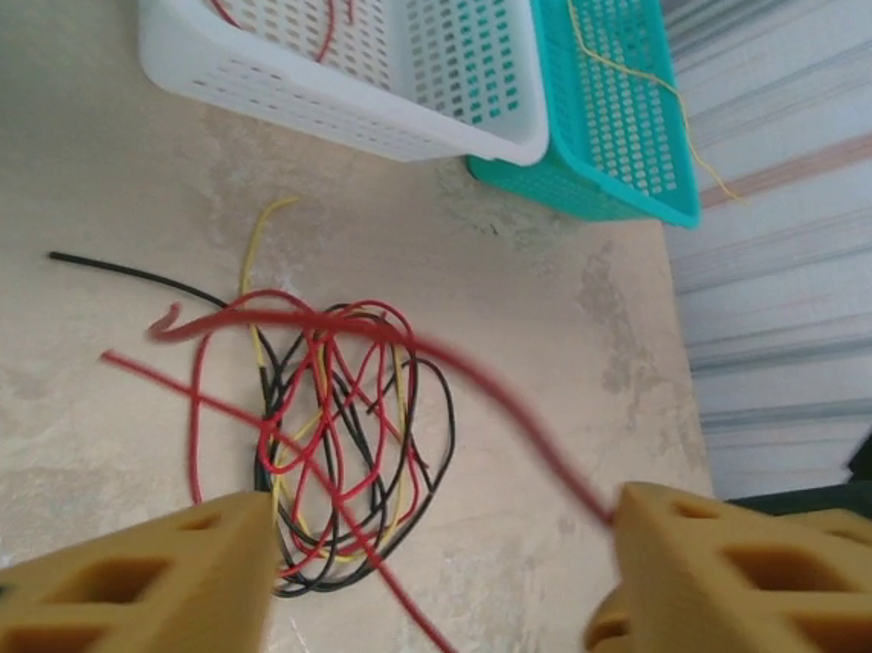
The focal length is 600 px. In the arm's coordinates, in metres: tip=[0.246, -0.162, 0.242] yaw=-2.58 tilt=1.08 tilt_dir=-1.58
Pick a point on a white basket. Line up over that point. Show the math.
White basket: pixel (429, 77)
Going straight down, the gripper lands at: (40, 519)
Error right in the image ≈ 0.175 m
Error up in the image ≈ 0.314 m
Image right, in the arm's axes = (cos(yaw), sin(yaw)) = (cos(-2.58), sin(-2.58)) = (-0.846, -0.533)
Image up, in the arm's axes = (-sin(yaw), cos(yaw)) = (0.533, -0.846)
Move = error right × image right + error up × image up = 0.175 × (-0.846, -0.533) + 0.314 × (0.533, -0.846) = (0.019, -0.359) m
New position = tip + move = (0.246, -0.162) + (0.019, -0.359) = (0.265, -0.521) m
Length of the move = √(0.019² + (-0.359)²) = 0.360 m
Lined up already (within 0.02 m)? 0.360 ≥ 0.02, so no
